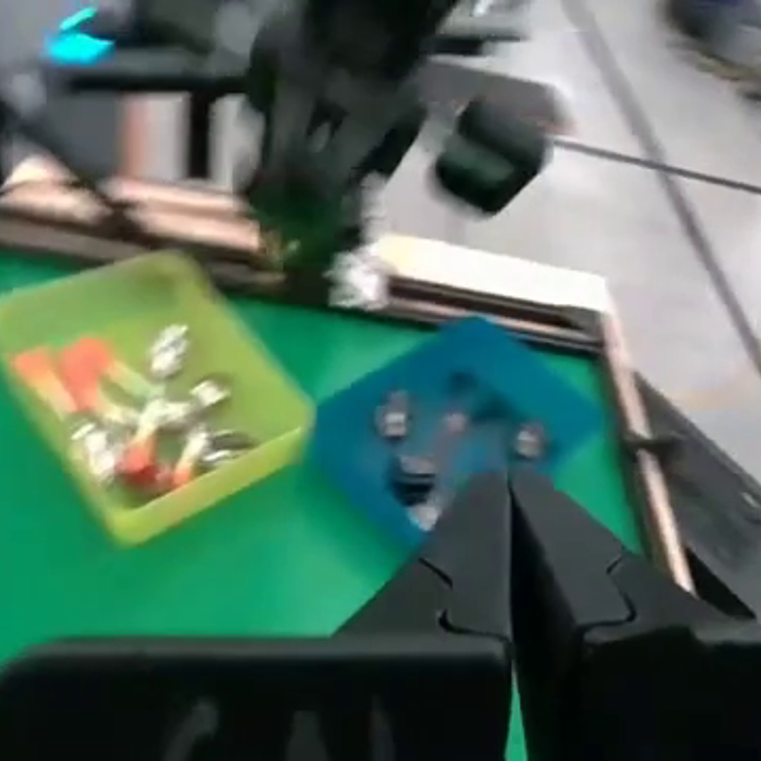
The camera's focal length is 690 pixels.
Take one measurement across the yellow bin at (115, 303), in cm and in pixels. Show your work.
Physical size ≈ 20.1 cm
Edges: (49, 447), (235, 315)
Size in pixels = √((235 − 49)² + (447 − 315)²) = 228 px
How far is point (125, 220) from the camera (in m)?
0.71
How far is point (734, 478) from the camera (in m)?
1.19
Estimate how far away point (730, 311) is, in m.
2.65
